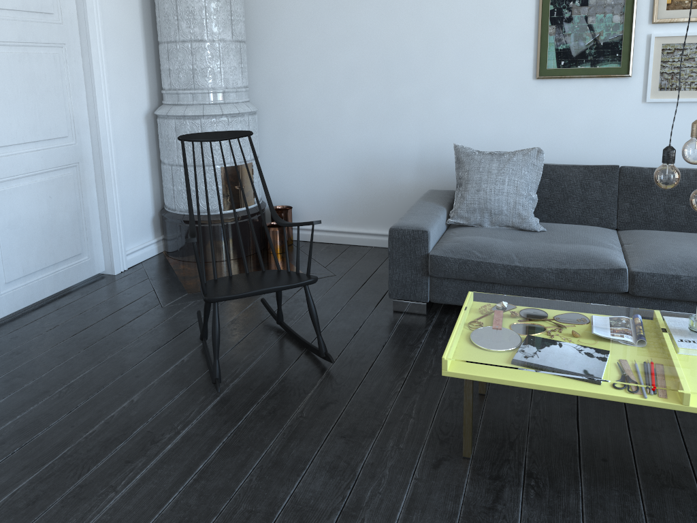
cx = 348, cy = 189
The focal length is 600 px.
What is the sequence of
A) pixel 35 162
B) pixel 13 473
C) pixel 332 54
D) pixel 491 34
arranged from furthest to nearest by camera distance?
1. pixel 332 54
2. pixel 491 34
3. pixel 35 162
4. pixel 13 473

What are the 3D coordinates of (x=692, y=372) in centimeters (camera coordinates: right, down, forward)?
(578, 306, 1007)

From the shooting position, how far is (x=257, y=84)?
179 inches

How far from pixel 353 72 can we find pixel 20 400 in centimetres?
284

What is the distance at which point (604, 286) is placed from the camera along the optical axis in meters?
2.84

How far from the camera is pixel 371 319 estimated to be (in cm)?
319

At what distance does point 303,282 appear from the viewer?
2650 mm

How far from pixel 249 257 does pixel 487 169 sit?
1.81m

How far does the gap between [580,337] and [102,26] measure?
10.1 meters

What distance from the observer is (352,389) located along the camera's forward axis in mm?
2508

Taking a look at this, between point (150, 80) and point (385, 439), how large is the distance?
3099mm

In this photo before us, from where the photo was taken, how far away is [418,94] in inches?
163

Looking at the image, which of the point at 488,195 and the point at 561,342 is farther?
the point at 561,342

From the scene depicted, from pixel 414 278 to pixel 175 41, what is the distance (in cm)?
224

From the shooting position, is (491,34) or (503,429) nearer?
(503,429)

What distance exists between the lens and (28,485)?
1966 mm

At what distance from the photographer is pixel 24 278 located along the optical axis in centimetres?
339

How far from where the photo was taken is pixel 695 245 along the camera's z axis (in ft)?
10.0

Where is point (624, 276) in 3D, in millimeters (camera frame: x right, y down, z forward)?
(1295, 407, 2812)

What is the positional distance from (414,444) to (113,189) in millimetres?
2680

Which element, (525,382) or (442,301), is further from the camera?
(442,301)

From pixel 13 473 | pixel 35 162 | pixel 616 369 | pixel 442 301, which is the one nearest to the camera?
pixel 13 473

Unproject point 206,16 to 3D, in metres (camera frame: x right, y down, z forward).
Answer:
(-0.93, -1.14, 3.94)
